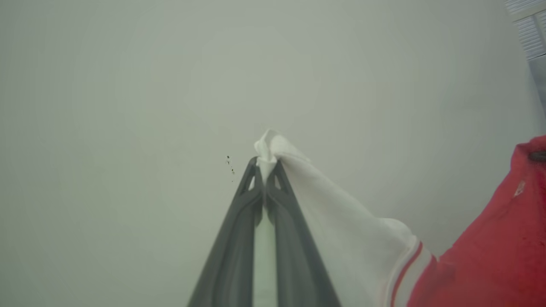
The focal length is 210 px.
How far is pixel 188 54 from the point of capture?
1.413ft

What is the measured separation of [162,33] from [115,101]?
0.550ft

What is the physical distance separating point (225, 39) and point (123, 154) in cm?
32.1

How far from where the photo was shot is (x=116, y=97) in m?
0.41

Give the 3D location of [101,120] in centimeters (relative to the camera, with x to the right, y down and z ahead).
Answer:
(-34.5, -5.2, 40.5)

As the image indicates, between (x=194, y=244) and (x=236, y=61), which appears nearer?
(x=194, y=244)

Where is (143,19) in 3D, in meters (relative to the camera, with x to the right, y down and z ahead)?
(-0.264, -0.259, 0.410)

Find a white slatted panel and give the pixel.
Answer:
(529, 25)

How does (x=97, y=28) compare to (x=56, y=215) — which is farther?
(x=97, y=28)

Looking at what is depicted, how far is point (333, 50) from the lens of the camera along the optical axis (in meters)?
0.49

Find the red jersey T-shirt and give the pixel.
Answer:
(482, 256)

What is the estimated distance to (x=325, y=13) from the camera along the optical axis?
47.0 centimetres

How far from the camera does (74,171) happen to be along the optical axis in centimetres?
38.7

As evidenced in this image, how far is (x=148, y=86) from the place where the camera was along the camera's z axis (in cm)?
42.2

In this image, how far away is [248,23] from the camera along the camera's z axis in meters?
0.44

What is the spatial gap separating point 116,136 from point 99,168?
0.07m

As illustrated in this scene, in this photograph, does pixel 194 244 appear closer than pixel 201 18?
Yes

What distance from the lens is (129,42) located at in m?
0.41

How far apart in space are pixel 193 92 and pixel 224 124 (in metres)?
0.09
